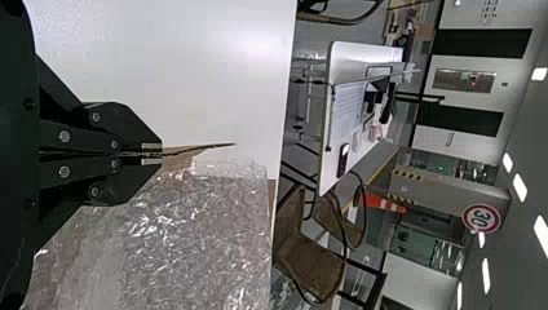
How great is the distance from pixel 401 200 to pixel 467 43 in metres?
4.985

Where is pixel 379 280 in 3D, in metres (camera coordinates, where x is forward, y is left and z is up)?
(1.923, -0.726, -0.881)

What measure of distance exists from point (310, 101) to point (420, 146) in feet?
26.124

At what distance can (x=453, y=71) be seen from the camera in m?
8.375

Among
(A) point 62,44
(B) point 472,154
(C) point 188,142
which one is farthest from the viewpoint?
(B) point 472,154

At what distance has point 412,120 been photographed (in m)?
9.069

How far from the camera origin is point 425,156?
29.423 feet

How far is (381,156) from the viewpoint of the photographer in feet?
22.225

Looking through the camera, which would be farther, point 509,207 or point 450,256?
point 450,256

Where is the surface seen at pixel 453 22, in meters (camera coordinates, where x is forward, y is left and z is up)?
(8.124, -5.240, 3.862)

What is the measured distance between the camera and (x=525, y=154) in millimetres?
6078

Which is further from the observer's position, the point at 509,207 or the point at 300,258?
the point at 509,207

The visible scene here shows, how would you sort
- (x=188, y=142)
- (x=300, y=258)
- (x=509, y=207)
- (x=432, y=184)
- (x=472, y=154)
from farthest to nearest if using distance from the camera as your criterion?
(x=472, y=154) > (x=432, y=184) > (x=509, y=207) > (x=300, y=258) > (x=188, y=142)

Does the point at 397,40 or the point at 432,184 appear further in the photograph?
the point at 432,184

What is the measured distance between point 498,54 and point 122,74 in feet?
33.403

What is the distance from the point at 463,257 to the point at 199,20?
10.442 meters

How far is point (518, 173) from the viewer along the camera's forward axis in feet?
20.225

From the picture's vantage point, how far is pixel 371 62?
1349mm

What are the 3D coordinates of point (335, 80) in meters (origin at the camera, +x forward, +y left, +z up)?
(1.016, -0.222, 0.267)

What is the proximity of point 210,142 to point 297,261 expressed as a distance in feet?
4.828

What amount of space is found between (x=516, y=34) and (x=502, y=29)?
0.361m

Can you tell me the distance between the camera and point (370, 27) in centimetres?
351.7

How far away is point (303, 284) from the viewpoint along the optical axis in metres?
1.595
